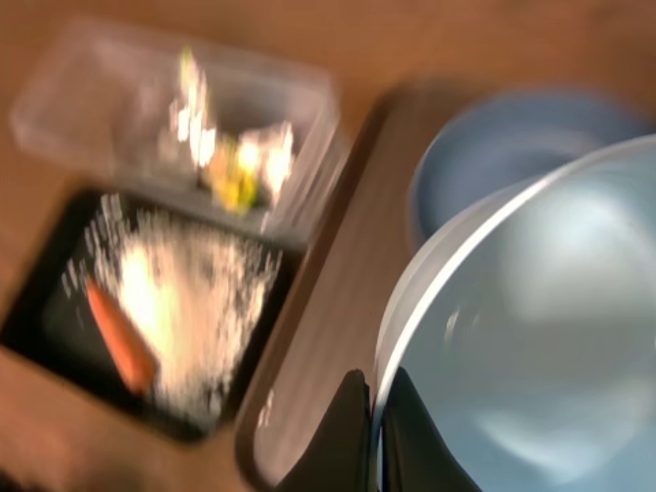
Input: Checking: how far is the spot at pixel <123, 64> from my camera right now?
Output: ~19.7 in.
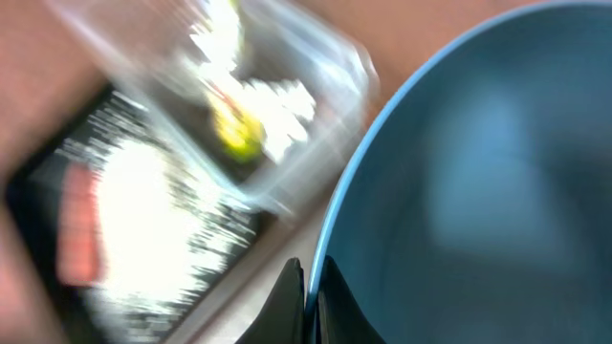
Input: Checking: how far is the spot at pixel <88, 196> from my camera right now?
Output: ~12.5 in.
